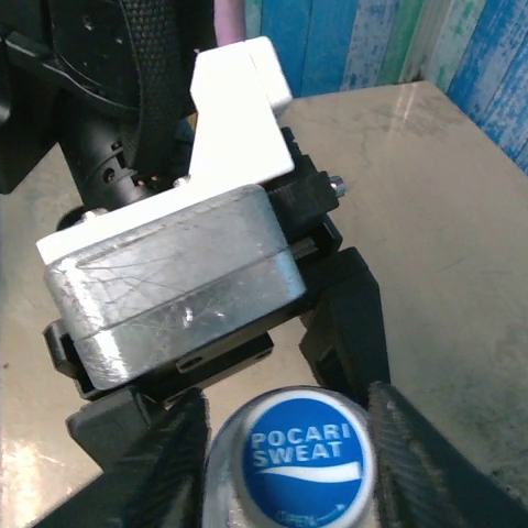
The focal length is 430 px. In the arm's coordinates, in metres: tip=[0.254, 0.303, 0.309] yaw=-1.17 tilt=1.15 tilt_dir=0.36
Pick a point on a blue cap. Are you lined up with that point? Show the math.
Blue cap: at (305, 470)
Going straight down, the gripper lands at: (288, 408)
Offset right in the picture ~ 0.002 m
Offset up in the picture ~ -0.014 m
Picture right, in the arm's axes = (cos(yaw), sin(yaw)) = (cos(-1.17), sin(-1.17)) = (0.390, -0.921)
Picture up, in the arm's axes = (-sin(yaw), cos(yaw)) = (0.921, 0.390)
Move = offset right * picture right + offset up * picture up = 0.002 * (0.390, -0.921) + (-0.014) * (0.921, 0.390) = (-0.012, -0.007) m
New position = tip + move = (0.254, 0.303) + (-0.012, -0.007) = (0.242, 0.296) m
Length of the move = sqrt((-0.012)**2 + (-0.007)**2) = 0.014 m
Lined up (within 0.02 m)? 0.014 < 0.02, so yes
